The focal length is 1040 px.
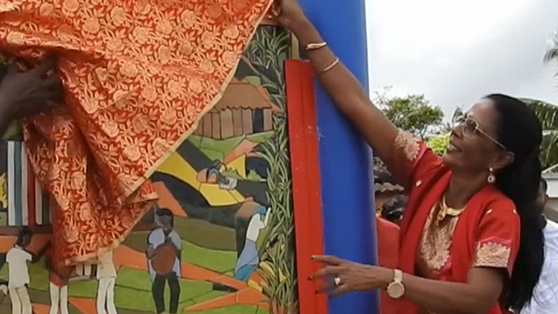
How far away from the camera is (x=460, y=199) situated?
10.9 ft

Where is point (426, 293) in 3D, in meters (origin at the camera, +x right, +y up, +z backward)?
(0.43, -0.40, -3.02)

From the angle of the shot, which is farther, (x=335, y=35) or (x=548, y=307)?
(x=548, y=307)

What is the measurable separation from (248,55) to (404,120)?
29445 mm

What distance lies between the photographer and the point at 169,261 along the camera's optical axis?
10.2 ft

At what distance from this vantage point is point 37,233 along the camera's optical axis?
298 cm

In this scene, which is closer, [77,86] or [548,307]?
[77,86]

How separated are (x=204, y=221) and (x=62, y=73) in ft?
2.05

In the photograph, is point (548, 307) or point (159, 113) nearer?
point (159, 113)

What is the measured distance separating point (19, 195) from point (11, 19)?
0.50 metres

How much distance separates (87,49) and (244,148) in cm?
61

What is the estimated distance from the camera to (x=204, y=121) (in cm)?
321

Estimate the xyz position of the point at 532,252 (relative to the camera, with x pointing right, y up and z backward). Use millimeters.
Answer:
(784, -297, -3264)

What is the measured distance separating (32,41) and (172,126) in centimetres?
48

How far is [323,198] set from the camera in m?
3.35

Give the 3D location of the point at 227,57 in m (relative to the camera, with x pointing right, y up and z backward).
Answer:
(-0.16, 0.31, -3.23)

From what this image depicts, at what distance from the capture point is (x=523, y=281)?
327 cm

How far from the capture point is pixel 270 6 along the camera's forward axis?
3.32m

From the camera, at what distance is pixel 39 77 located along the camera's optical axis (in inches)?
115

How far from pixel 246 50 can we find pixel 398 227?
3.38 ft

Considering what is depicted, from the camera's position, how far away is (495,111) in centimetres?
327
